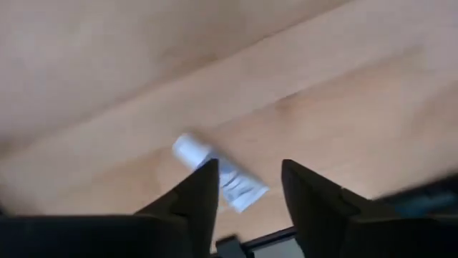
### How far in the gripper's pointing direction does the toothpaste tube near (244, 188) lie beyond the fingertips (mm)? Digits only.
101

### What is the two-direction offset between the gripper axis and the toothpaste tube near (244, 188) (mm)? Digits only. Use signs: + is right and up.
(3, -77)

